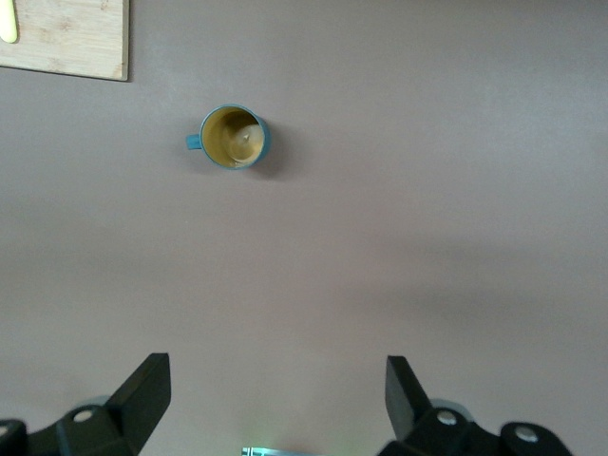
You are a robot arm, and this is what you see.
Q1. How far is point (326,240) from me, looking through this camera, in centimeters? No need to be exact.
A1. Its depth is about 59 cm.

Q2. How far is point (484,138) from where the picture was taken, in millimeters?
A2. I'd estimate 544 mm.

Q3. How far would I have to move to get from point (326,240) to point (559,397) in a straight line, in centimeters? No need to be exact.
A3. Around 49 cm.

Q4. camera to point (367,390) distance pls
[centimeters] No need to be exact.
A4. Looks like 65 cm.

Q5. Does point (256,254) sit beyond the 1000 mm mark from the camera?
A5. No.

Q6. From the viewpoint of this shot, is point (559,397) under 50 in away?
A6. Yes.

